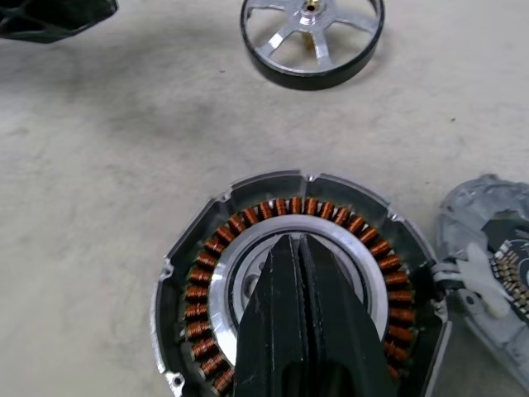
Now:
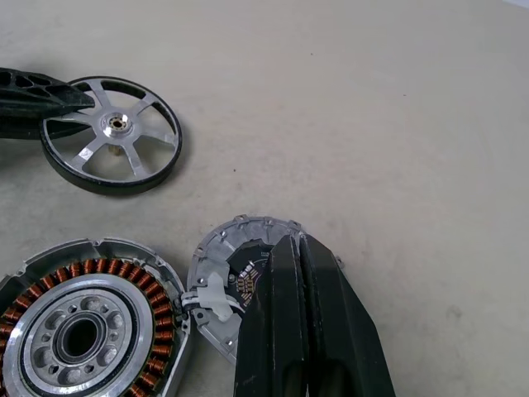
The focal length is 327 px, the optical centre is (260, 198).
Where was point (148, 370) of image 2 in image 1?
[387, 358]
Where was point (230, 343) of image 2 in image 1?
[513, 353]
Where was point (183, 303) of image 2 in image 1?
[438, 278]
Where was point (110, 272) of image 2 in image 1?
[323, 216]
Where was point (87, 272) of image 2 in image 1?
[295, 212]
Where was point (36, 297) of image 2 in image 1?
[239, 231]
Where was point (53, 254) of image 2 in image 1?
[258, 182]
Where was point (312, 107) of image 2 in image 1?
out of view
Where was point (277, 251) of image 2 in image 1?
on the gripper
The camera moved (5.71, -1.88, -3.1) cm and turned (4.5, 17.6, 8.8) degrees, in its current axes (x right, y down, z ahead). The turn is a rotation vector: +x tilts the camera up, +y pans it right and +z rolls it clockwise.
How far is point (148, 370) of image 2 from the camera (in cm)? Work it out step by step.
In image 1: (387, 358)
Lens distortion: small
Corrected for the turn = (387, 358) rotated by (-4.5, -17.6, -8.8) degrees = (307, 364)
Shift in x = 307 - 148 = 159 px
Pixels from centre = 307 - 260 = 47 px
Depth = (focal length * move right - pixels from centre * move ahead) / shift = (327 * 5.71 - 47 * (-3.1)) / 159 = (1867.17 - (-145.7)) / 159 = 2012.87 / 159 = 12.7 cm
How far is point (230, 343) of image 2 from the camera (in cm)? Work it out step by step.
In image 1: (513, 353)
Lens distortion: small
Corrected for the turn = (513, 353) rotated by (-4.5, -17.6, -8.8) degrees = (404, 327)
Shift in x = 404 - 230 = 174 px
Pixels from centre = 404 - 260 = 144 px
Depth = (focal length * move right - pixels from centre * move ahead) / shift = (327 * 5.71 - 144 * (-3.1)) / 174 = (1867.17 - (-446.4)) / 174 = 2313.57 / 174 = 13.3 cm
